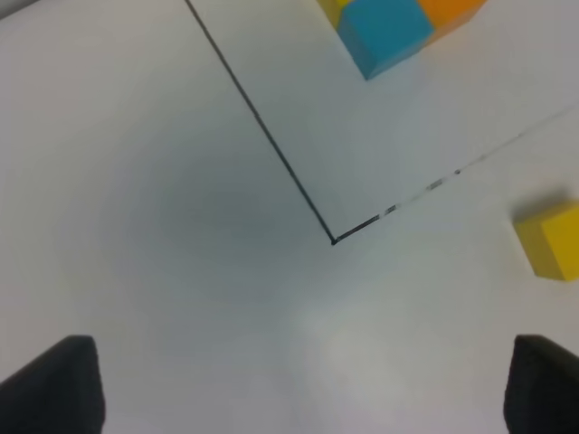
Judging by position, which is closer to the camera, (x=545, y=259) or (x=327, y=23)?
(x=545, y=259)

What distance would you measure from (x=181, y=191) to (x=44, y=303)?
11.5cm

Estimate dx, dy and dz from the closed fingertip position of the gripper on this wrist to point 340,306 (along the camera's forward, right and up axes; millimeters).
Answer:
(244, 28, -27)

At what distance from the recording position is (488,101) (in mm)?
375

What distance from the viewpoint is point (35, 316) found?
14.22 inches

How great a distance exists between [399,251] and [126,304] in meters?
0.185

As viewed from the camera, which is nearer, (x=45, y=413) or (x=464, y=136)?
(x=45, y=413)

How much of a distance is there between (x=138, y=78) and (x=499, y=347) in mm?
301

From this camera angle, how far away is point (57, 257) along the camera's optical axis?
0.363 meters

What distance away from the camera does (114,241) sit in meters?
0.364

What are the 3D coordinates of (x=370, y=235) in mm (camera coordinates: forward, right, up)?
(370, 51, -10)

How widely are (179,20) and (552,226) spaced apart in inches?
10.78

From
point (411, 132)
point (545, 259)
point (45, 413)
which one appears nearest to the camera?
point (45, 413)

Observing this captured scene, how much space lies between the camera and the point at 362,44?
343 millimetres

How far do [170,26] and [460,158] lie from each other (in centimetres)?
21.4

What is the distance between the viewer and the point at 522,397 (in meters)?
0.115

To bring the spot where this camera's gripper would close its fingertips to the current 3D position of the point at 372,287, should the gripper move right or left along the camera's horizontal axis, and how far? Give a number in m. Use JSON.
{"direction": "right", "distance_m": 0.049}

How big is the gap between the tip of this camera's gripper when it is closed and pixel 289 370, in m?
0.252

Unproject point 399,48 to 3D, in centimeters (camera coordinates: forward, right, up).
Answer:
(33.7, 6.4, 10.5)

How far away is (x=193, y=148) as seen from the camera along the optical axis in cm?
36.8

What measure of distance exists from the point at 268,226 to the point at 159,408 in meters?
0.138

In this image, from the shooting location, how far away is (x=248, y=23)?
37.2 cm

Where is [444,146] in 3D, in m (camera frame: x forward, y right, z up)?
(0.374, 0.102, 0.050)

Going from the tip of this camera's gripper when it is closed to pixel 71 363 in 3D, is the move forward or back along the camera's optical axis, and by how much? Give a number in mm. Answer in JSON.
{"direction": "back", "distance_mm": 18}

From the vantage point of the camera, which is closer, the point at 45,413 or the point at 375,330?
the point at 45,413

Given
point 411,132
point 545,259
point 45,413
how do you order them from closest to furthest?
point 45,413, point 545,259, point 411,132

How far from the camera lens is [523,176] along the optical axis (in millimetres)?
375
